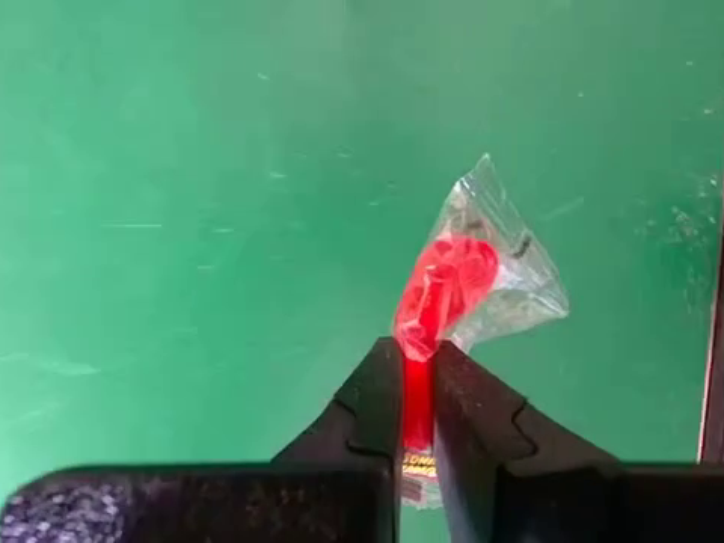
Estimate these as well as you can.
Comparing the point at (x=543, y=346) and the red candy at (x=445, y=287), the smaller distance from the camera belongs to the red candy at (x=445, y=287).
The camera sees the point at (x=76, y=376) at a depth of 16.3 centimeters.
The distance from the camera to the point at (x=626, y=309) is 18.1 centimeters.
